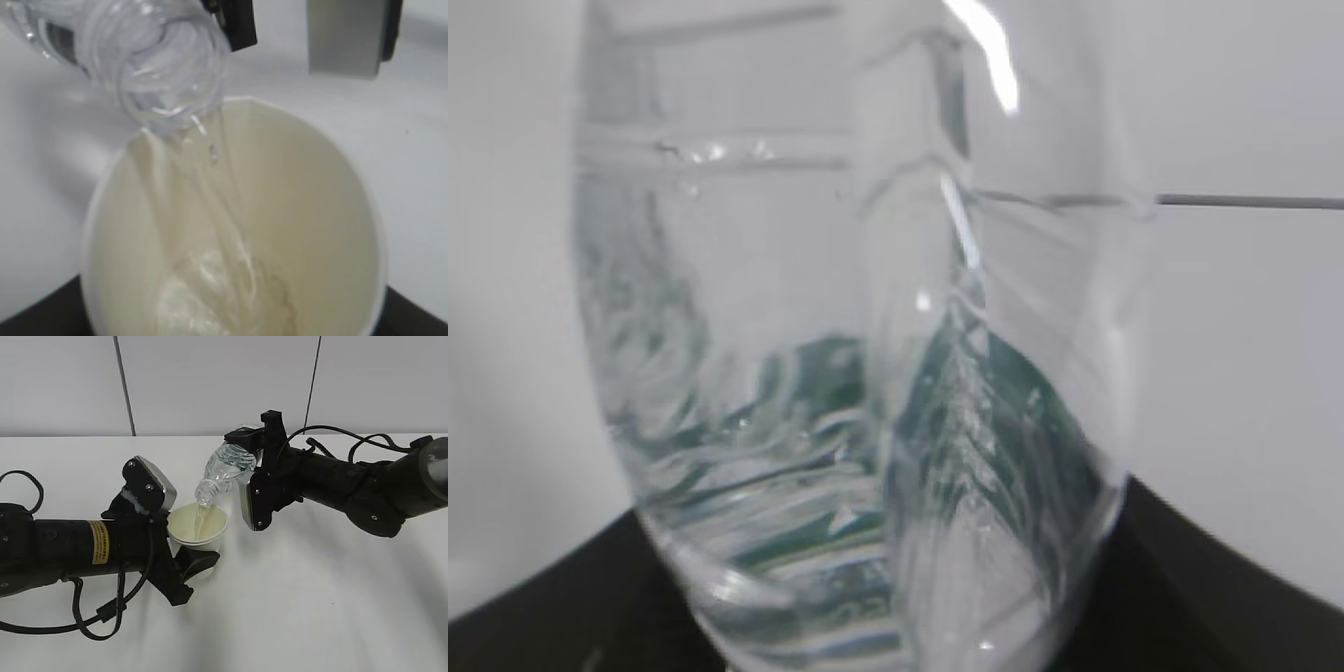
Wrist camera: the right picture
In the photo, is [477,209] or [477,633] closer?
[477,633]

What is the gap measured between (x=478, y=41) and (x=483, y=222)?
0.06 meters

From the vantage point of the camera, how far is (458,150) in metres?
0.21

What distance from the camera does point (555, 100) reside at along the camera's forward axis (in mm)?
257

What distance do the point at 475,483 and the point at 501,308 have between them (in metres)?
0.06

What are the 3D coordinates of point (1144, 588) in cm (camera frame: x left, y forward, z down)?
(-2.5, 7.0, 2.8)

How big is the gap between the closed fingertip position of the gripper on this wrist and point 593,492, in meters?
0.21

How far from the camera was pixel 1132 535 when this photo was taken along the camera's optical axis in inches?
3.15

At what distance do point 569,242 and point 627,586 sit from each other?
0.23 m

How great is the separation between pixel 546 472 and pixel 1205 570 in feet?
0.80

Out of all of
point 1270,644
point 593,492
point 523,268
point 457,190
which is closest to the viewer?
point 1270,644

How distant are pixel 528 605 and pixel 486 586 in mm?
194

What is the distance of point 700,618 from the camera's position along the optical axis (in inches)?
3.36

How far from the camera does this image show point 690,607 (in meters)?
0.08

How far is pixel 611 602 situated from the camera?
0.07m

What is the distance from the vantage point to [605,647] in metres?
0.06

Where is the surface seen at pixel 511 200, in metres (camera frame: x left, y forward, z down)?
(0.131, 0.234, -0.037)

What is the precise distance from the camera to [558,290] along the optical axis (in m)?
0.26

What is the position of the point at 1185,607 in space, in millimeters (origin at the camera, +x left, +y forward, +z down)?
(-27, 66, 28)

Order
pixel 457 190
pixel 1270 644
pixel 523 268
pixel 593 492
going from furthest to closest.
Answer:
pixel 593 492 → pixel 523 268 → pixel 457 190 → pixel 1270 644

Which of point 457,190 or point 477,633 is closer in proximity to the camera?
point 477,633

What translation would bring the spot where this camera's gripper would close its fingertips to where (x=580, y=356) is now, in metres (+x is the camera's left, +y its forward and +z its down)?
(0.124, 0.150, -0.007)

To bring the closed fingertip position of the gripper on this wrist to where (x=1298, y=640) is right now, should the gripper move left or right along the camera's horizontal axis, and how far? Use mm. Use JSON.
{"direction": "right", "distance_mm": 35}

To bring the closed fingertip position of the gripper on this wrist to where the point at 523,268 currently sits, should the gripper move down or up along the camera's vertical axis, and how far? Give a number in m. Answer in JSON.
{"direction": "up", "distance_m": 0.040}

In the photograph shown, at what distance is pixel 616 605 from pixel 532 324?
206mm

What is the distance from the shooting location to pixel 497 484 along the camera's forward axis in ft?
0.75

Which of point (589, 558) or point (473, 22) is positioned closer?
point (589, 558)
